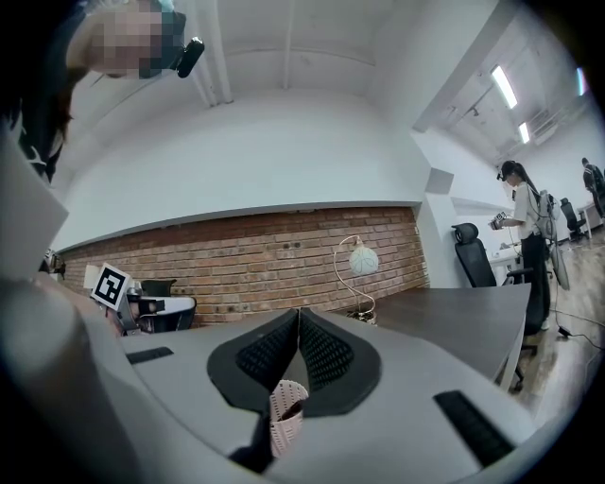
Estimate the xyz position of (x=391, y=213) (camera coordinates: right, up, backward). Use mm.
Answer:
(757, 222, -1088)

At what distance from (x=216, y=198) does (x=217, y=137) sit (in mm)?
651

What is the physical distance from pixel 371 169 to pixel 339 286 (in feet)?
3.03

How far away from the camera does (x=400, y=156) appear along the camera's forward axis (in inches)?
43.60

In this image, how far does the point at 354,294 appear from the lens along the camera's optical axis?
34.80 inches

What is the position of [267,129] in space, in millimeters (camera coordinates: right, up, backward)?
(-295, 934, -1027)

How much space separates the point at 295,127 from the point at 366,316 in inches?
57.65

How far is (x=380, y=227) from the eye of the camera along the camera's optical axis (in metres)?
1.04

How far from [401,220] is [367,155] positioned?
2.063 ft

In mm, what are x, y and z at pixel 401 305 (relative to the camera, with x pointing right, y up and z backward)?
(538, -363, -647)

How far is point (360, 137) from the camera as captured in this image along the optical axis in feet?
3.65

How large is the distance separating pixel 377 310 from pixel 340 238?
1.688 ft

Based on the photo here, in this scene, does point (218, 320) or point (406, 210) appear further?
point (406, 210)

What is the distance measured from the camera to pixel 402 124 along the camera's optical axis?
1.01 metres

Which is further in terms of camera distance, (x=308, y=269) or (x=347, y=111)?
(x=347, y=111)

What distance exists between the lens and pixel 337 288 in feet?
2.90

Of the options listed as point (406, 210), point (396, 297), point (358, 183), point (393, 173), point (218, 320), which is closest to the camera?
point (218, 320)

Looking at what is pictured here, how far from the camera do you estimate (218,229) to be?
0.91 metres

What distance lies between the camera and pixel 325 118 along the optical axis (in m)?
1.15

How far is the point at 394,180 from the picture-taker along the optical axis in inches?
39.84

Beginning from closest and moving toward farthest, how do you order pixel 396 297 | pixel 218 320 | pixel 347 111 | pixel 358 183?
pixel 218 320 → pixel 396 297 → pixel 358 183 → pixel 347 111

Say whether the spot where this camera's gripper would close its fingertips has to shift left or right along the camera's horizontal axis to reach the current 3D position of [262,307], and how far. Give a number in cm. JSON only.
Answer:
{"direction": "left", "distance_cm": 23.9}

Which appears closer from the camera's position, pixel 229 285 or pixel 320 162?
pixel 229 285

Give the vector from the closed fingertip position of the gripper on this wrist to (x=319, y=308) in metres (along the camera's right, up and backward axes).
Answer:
(0.116, -0.382, -0.733)

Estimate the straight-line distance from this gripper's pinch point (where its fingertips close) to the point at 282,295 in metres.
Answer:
0.80

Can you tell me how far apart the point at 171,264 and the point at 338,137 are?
5.497ft

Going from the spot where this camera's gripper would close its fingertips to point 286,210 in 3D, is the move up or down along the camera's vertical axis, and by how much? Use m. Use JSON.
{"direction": "up", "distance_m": 0.244}
